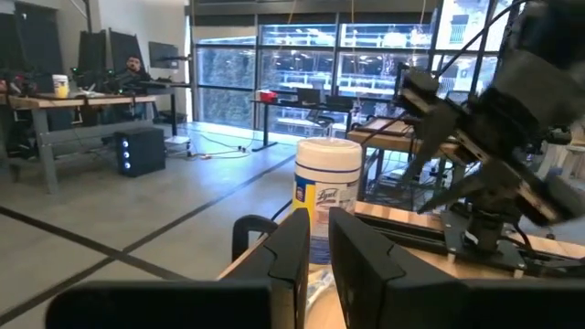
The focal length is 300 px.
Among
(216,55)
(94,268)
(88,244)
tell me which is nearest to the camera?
(94,268)

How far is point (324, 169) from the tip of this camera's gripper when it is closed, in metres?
0.35

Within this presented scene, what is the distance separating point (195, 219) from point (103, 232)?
0.67 metres

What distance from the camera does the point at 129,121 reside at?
3575 millimetres

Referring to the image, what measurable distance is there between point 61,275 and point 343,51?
4339 millimetres

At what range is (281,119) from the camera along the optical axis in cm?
510.2

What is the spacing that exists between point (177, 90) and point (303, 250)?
5.24m

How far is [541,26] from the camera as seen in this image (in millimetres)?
231

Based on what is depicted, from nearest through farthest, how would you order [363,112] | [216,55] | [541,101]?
[541,101] < [363,112] < [216,55]

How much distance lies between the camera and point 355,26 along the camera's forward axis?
14.683 feet

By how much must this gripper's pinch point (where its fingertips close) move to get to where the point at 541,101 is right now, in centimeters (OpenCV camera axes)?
(16.1, -6.4, 9.2)

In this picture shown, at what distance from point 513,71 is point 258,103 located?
5.13 metres

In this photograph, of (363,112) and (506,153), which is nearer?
(506,153)

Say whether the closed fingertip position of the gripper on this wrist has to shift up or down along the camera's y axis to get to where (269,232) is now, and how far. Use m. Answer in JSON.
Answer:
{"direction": "down", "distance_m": 0.105}

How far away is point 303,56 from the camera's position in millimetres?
4839

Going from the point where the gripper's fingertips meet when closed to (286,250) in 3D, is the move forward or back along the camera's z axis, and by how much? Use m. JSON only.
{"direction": "back", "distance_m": 0.039}

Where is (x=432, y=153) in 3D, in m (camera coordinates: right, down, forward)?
(0.125, -0.012, 0.265)

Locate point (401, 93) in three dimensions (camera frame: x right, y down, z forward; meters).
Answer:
(0.112, -0.077, 0.308)

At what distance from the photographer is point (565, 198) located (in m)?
0.22

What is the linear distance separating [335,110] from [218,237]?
2595 millimetres

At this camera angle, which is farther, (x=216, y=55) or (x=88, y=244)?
(x=216, y=55)

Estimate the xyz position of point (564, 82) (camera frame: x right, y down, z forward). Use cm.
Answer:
(18.0, -5.7, 19.6)

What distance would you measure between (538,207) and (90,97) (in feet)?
12.14

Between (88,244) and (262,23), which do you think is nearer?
(88,244)

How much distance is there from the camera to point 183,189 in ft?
10.35

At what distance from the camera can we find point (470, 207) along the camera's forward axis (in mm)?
553

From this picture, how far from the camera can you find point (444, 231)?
60.9cm
